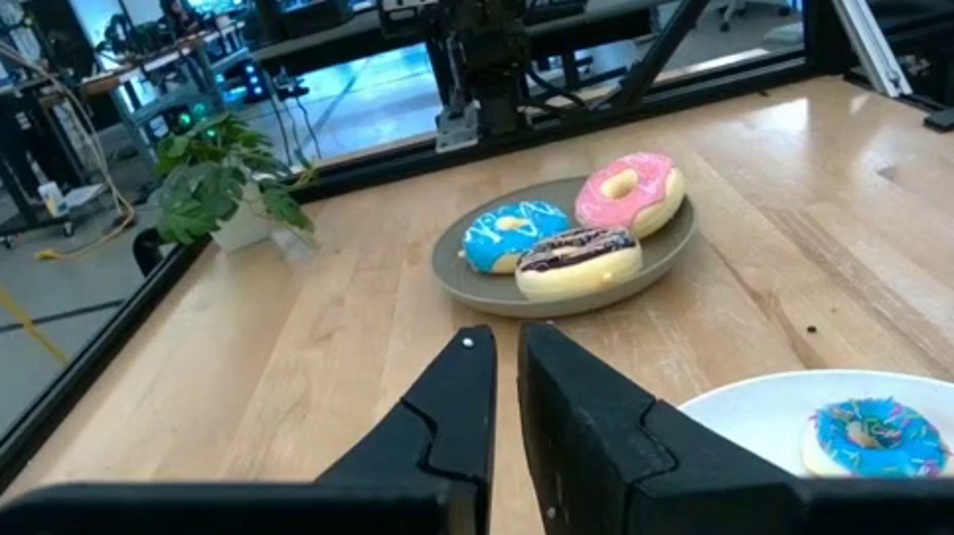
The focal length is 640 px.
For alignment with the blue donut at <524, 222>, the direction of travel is right.
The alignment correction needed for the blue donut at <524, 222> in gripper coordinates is 0.051 meters right and 0.103 meters down.
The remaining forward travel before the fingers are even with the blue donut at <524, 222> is 0.352 meters.
